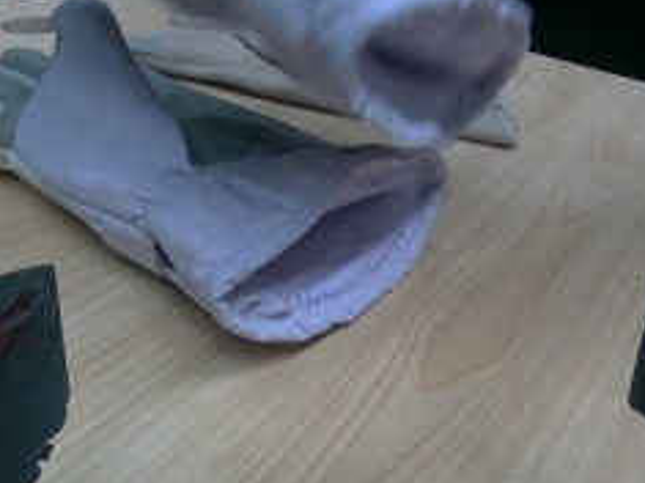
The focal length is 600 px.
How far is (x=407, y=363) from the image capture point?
181 mm

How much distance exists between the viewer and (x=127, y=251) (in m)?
0.20

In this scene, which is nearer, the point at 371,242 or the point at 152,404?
the point at 152,404

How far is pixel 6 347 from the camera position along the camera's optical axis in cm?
6.9

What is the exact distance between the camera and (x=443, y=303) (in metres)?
0.21

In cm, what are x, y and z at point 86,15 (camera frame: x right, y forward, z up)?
(-9.5, 23.7, 9.1)

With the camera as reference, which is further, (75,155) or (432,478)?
(75,155)

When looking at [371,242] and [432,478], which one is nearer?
[432,478]

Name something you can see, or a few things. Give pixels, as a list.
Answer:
- held glove (327, 6)
- flat beige glove (481, 119)

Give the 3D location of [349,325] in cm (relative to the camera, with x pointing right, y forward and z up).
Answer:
(0.9, 19.4, -2.7)

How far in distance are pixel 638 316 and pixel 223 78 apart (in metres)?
0.26

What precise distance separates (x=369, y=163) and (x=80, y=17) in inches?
5.30

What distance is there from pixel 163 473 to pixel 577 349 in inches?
5.32

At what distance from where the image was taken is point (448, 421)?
0.16 meters

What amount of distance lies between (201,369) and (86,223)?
0.09 m

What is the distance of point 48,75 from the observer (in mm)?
230

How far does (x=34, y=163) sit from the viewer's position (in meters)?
0.22

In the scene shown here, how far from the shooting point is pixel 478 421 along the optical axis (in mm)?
165
